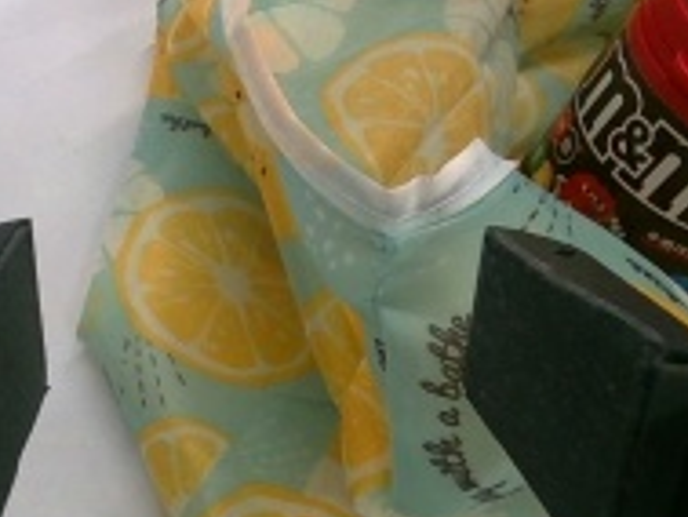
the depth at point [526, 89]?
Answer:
It's 24.9 cm away.
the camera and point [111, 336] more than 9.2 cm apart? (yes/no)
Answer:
yes
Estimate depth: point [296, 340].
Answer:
17.5 cm, roughly.
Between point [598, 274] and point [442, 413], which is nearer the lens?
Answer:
It's point [598, 274].
